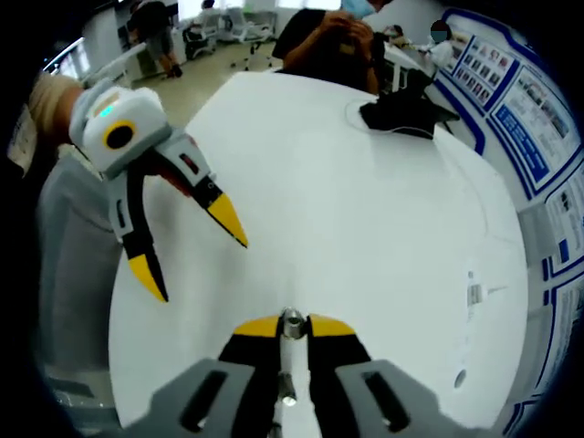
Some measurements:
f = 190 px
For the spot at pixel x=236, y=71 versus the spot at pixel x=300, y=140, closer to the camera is the spot at pixel x=300, y=140.
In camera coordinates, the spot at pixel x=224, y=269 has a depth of 0.208 m.
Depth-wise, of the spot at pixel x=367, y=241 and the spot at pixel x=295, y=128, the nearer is the spot at pixel x=367, y=241.
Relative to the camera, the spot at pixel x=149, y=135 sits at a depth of 0.113 m.
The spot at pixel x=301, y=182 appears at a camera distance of 0.269 m.
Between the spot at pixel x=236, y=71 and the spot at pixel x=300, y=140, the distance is 2.486 m.
